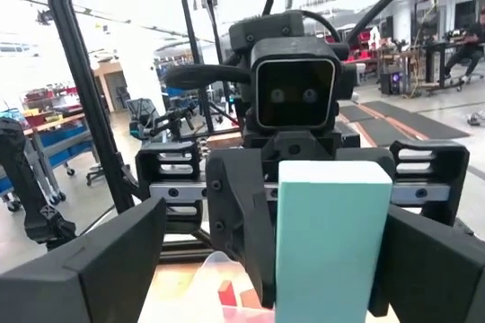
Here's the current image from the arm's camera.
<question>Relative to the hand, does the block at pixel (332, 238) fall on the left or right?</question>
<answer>right</answer>
